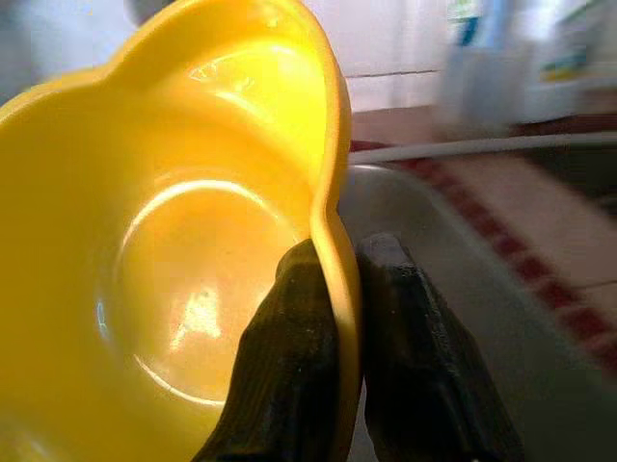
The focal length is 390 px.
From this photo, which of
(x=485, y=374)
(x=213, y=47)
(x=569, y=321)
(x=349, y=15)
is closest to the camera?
(x=485, y=374)

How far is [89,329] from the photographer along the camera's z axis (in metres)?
0.132

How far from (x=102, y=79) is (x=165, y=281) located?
6.6 centimetres

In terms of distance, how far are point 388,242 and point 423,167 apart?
25.0cm

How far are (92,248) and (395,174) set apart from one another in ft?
0.779

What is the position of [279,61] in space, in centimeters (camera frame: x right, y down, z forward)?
(-0.7, -4.4, 10.3)

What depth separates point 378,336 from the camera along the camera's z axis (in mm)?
64

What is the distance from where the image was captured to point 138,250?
0.135 m

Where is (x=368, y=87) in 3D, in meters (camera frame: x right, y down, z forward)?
(0.063, -0.140, 0.391)

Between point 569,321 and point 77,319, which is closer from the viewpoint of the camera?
point 77,319

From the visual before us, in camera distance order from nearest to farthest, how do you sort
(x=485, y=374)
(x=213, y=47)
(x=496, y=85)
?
(x=485, y=374), (x=213, y=47), (x=496, y=85)

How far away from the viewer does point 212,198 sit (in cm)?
13.1

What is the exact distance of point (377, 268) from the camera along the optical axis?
0.231ft

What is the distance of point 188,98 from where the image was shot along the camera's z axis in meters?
0.120

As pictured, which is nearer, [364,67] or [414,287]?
[414,287]

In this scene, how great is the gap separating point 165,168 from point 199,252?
31 millimetres

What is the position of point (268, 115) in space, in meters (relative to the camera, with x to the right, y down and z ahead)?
(-0.011, -0.033, 0.115)

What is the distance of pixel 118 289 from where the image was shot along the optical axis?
13.5 cm

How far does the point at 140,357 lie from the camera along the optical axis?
0.130 m

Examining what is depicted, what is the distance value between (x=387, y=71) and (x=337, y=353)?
37.6 cm

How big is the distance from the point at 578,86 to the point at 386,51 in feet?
0.576

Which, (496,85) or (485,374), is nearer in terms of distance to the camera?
(485,374)

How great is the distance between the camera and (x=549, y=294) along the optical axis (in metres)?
0.204
